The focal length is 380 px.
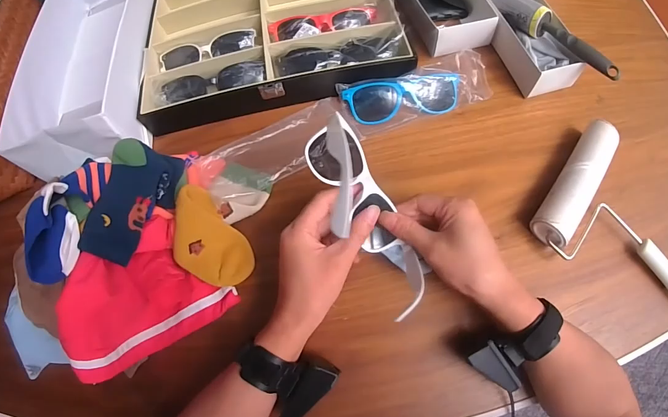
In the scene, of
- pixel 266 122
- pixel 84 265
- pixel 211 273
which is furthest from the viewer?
pixel 266 122

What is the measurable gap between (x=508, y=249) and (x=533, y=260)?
0.111 feet

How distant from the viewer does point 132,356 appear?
1.142ft

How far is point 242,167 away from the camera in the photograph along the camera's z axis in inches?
15.83

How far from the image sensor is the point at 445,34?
1.339 feet

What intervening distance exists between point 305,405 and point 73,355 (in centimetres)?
23.6

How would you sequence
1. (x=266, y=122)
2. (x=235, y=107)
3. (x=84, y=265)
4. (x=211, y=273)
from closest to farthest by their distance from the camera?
(x=84, y=265) → (x=211, y=273) → (x=266, y=122) → (x=235, y=107)

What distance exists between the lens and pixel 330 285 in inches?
12.75

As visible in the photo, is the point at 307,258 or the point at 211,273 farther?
the point at 211,273

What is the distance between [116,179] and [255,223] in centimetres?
15.8

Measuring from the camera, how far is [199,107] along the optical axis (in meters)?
0.630

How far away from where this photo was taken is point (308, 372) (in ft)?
1.057

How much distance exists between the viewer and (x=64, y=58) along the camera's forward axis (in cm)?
50.3

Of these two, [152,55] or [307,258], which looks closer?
[307,258]

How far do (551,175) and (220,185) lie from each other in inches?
14.74

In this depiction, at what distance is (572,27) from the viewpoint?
480 mm

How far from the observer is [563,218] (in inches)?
13.07

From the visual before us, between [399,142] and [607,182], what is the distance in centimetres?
28.3

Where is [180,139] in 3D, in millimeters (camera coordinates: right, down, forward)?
(-190, -84, 441)

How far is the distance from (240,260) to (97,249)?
0.150 m

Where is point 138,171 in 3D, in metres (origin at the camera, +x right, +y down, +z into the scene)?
(-0.197, -0.035, 0.346)

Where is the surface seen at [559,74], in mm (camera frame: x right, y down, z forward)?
(275, -156, 380)

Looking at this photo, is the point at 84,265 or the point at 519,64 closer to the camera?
the point at 84,265
